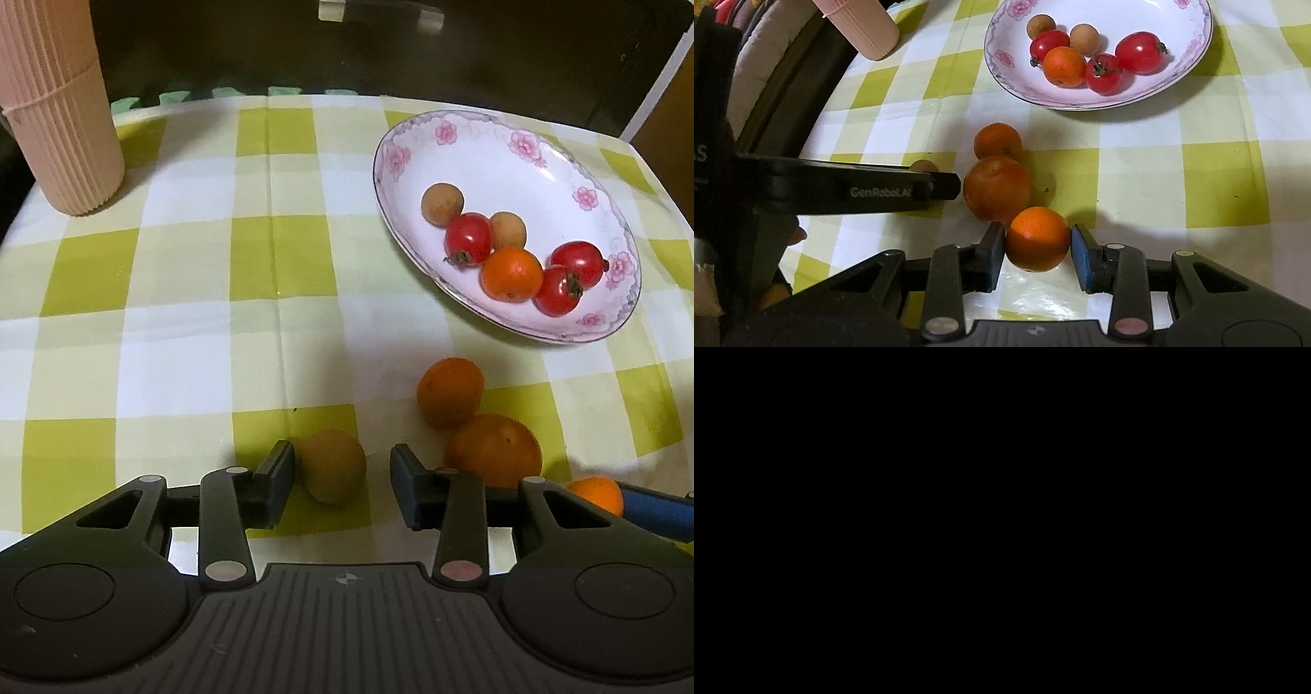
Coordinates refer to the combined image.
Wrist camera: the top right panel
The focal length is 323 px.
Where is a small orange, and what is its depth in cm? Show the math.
Location: (1038, 238)
Opposite edges: (1038, 206), (1038, 272)
Size in pixels = 272 − 206 = 66 px
Actual size ≈ 2.9 cm
Distance = focal length × actual size / size in pixels = 323 × 2.9 / 66 = 14.2 cm
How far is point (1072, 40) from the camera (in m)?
0.237
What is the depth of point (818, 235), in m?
0.255
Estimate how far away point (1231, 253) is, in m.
0.157
